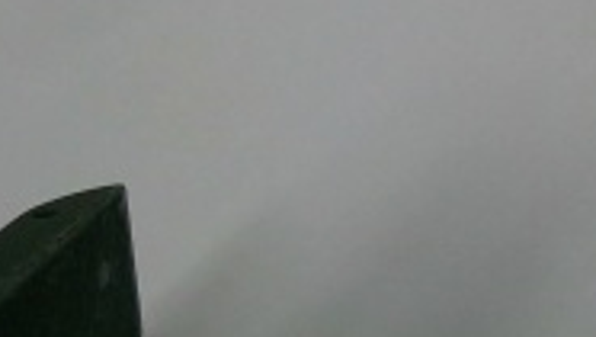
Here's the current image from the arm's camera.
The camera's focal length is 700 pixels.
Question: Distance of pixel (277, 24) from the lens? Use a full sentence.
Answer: The estimated depth of pixel (277, 24) from the camera is 19.6 centimeters.

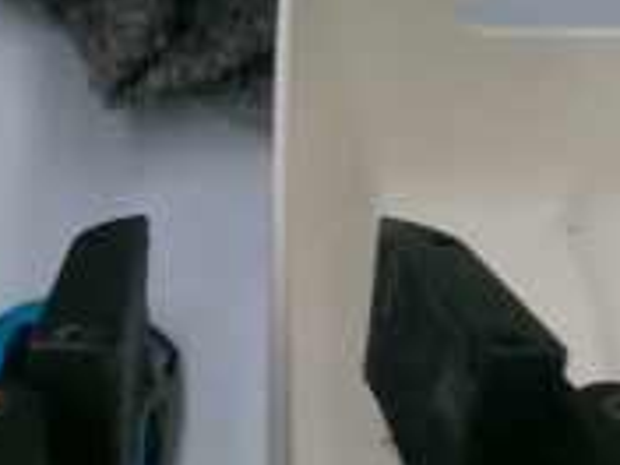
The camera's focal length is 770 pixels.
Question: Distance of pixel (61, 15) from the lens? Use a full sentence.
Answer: The estimated depth of pixel (61, 15) from the camera is 27.9 centimeters.

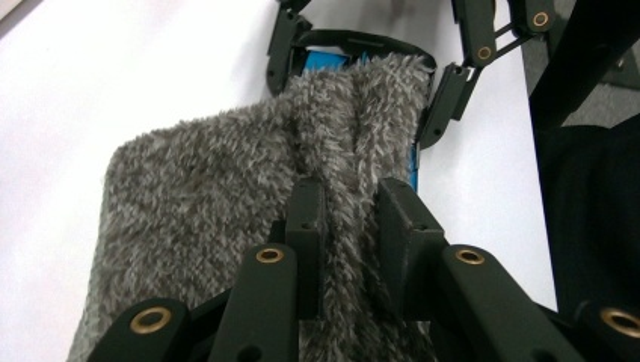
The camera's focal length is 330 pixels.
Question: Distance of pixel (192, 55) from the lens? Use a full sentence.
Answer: The estimated depth of pixel (192, 55) from the camera is 19.2 centimeters.

